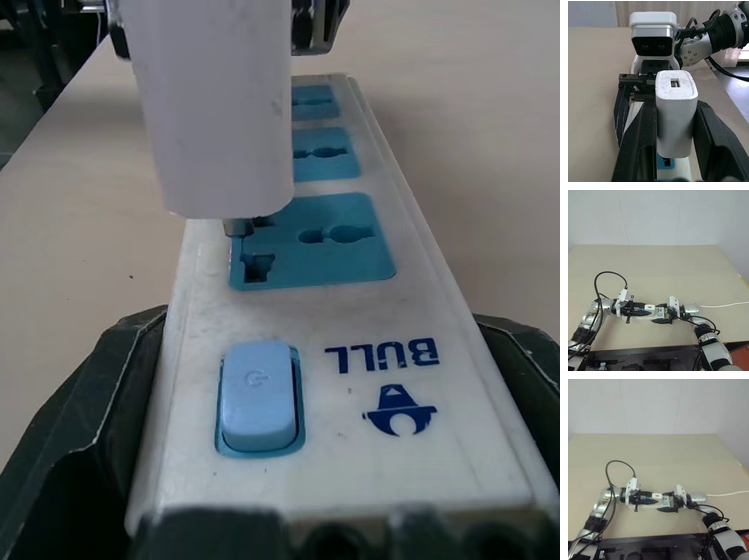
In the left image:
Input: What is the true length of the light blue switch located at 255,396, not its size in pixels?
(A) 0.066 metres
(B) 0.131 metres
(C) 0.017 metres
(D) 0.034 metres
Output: C
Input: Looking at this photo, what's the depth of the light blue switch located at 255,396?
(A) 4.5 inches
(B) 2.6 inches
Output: B
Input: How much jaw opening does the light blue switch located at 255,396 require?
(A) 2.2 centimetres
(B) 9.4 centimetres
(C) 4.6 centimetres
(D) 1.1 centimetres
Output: D
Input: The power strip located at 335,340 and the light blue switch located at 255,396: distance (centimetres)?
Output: 1.7 centimetres
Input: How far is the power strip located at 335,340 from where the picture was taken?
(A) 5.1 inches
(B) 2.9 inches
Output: B
